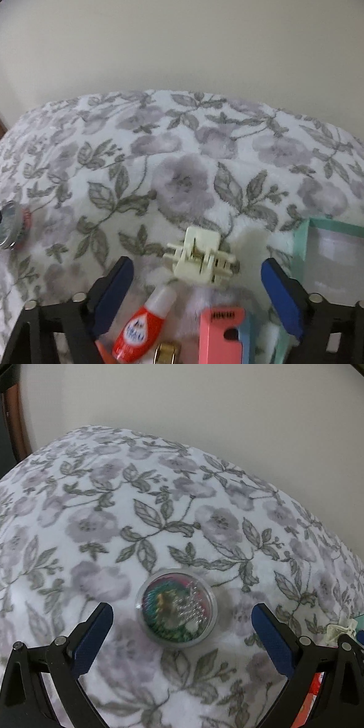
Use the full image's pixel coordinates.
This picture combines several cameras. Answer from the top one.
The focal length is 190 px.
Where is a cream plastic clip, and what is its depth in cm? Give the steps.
Position in the image: (201, 256)
Opposite edges: (175, 276), (220, 245)
Size in pixels = √((220 - 175)² + (276 - 245)²) = 55 px
Real size ≈ 3.5 cm
Depth = focal length · real size / size in pixels = 190 · 3.5 / 55 = 12.1 cm
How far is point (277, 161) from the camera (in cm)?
20.3
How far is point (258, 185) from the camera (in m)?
0.187
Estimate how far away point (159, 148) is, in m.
0.225
